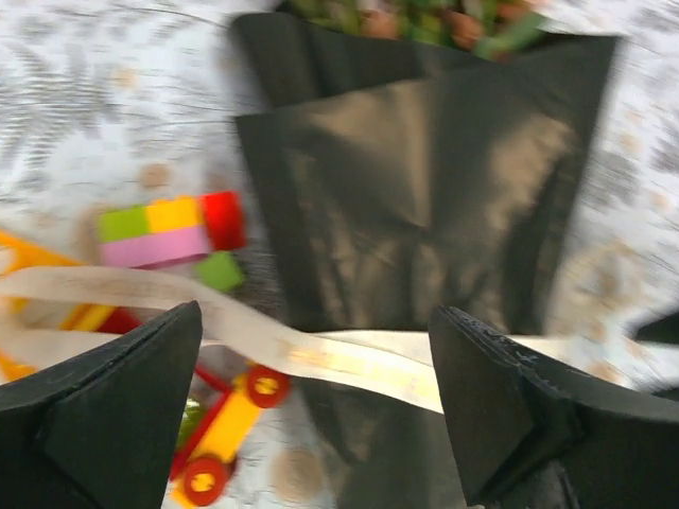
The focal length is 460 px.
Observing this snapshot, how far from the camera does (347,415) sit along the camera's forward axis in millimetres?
255

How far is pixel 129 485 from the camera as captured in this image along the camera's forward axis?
0.307ft

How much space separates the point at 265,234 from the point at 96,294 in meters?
0.128

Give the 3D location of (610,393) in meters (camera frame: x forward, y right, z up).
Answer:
(0.078, 0.046, -0.024)

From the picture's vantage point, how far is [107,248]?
288mm

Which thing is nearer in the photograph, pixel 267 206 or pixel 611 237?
pixel 267 206

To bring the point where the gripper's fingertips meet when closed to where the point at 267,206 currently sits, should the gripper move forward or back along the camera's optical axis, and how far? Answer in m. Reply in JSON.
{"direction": "forward", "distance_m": 0.092}

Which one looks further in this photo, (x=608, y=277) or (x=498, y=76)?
(x=608, y=277)

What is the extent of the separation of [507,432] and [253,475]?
272 mm

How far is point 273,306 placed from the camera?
0.334m

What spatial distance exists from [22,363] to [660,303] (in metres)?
0.486

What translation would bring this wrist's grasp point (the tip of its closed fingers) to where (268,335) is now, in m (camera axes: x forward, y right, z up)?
(0.097, -0.030, -0.024)

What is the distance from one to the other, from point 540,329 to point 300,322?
0.478 feet

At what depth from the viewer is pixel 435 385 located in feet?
0.867

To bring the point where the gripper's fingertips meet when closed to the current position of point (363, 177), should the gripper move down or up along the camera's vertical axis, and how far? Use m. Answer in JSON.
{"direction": "up", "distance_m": 0.063}

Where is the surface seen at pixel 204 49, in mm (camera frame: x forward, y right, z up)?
(352, -106, 161)

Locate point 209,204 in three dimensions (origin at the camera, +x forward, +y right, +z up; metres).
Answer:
(0.307, -0.089, 0.034)

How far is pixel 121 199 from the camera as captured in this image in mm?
324

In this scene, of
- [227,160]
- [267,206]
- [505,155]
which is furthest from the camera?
[227,160]

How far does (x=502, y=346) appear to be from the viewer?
0.105 m

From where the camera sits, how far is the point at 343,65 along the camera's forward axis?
286mm

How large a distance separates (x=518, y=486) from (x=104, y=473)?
7.7 centimetres

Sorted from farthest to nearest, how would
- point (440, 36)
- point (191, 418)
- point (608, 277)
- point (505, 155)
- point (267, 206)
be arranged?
1. point (608, 277)
2. point (440, 36)
3. point (191, 418)
4. point (505, 155)
5. point (267, 206)

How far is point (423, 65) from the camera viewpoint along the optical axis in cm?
28.5

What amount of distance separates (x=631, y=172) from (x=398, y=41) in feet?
0.854

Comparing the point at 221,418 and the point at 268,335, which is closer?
the point at 268,335

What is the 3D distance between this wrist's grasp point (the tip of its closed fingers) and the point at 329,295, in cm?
10.6
